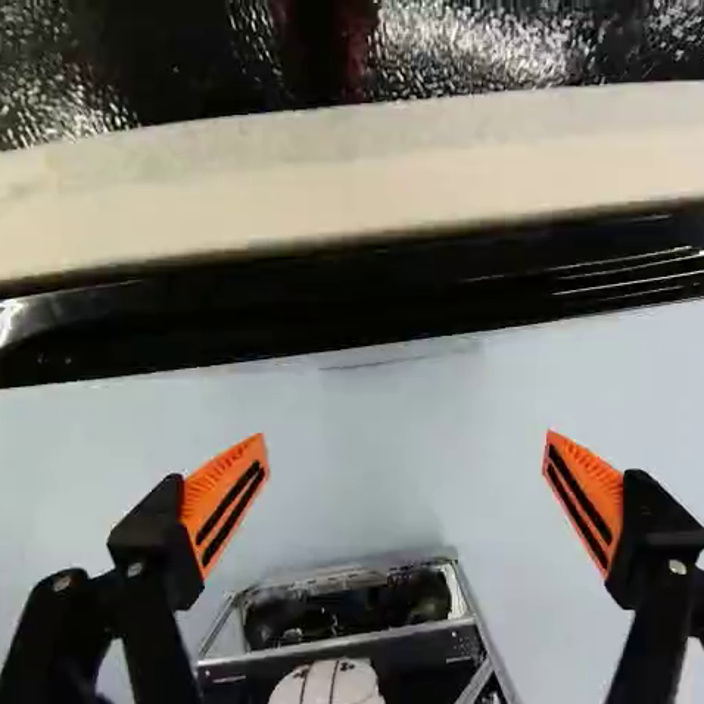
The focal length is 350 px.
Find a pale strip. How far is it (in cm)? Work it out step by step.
Location: (404, 170)
Opposite edges: (384, 104), (399, 235)
Apparent size = √((399 − 384)² + (235 − 104)²) = 132 px
Real size ≈ 5.4 cm
Distance from the camera = focal length × real size / apparent size = 350 × 5.4 / 132 = 14.3 cm
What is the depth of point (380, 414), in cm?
91.8
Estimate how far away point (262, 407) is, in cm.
89.6
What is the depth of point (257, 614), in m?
0.80
